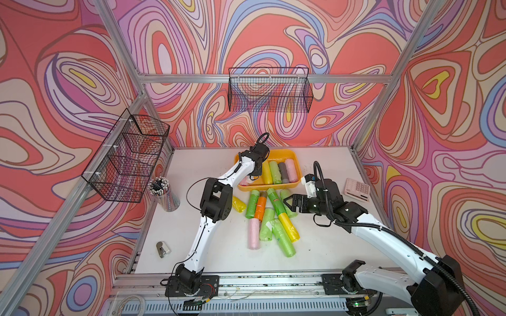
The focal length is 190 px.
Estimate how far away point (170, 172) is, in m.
1.117
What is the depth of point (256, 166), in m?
0.793
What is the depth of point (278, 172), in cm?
104.2
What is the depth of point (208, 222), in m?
0.638
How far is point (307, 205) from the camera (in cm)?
70.1
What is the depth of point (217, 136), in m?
1.198
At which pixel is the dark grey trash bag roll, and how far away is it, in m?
(284, 176), 1.041 m
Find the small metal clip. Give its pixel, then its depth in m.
(161, 246), 0.820 m
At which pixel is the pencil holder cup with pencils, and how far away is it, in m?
(159, 187), 0.872 m
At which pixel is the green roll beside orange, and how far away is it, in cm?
(253, 201), 94.8 cm
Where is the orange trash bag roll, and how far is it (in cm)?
(259, 214), 91.8 cm
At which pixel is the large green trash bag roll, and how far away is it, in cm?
(285, 245), 81.4 cm
